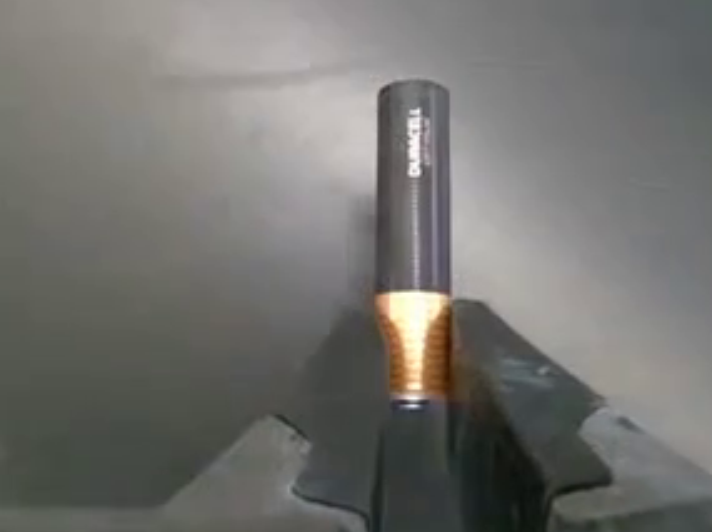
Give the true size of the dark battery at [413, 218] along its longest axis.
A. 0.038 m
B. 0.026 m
B
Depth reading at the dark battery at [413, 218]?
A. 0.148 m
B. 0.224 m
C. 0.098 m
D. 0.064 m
C
